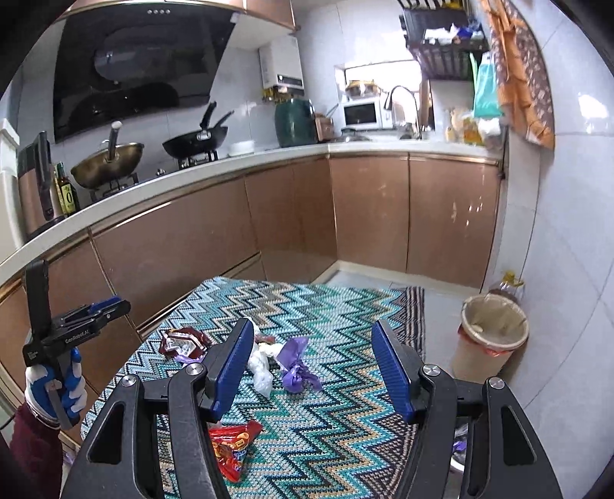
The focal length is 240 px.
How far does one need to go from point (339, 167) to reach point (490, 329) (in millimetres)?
1091

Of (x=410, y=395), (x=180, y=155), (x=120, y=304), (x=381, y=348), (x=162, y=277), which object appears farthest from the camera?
(x=180, y=155)

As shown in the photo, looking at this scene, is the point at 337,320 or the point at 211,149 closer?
the point at 337,320

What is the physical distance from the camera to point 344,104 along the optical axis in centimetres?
150.7

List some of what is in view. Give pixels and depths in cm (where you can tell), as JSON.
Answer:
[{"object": "white counter", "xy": [246, 157], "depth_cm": 78.2}, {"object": "red snack packet", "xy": [234, 445], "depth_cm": 21.1}, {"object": "tiled wall", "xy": [568, 238]}, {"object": "white plastic scrap", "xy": [261, 365], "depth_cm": 35.9}, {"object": "bottle", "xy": [510, 284], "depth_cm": 68.3}, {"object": "purple bag", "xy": [294, 370], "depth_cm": 32.0}]

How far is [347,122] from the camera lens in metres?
1.552

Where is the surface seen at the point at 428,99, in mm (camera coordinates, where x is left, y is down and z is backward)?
(-784, -1095, -1182)

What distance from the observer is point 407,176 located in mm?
1033

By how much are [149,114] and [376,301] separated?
1.335 m

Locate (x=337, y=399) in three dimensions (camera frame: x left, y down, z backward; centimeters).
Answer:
(-3.7, 20.8, -31.1)

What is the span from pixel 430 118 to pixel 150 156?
1.725 meters

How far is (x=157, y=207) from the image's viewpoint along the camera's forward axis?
0.561 m

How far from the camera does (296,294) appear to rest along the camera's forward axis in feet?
1.848

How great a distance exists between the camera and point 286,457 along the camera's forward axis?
23.2 cm

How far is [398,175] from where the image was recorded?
1057 mm

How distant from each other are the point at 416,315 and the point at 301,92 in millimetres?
1825

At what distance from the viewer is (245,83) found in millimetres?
1242

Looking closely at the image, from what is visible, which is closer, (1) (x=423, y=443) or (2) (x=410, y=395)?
(1) (x=423, y=443)
